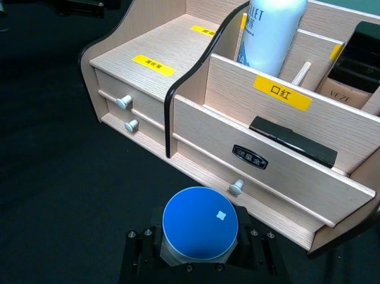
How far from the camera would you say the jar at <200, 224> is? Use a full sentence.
In camera coordinates, the jar at <200, 224> has a depth of 5.9 in.
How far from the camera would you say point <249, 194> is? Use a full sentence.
In camera coordinates, point <249, 194> has a depth of 9.1 in.
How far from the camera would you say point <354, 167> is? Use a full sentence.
In camera coordinates, point <354, 167> has a depth of 7.9 in.
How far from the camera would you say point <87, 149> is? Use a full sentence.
In camera coordinates, point <87, 149> has a depth of 10.6 in.
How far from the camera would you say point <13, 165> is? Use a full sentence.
In camera coordinates, point <13, 165> has a depth of 9.9 in.
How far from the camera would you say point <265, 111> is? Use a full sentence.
In camera coordinates, point <265, 111> has a depth of 8.6 in.
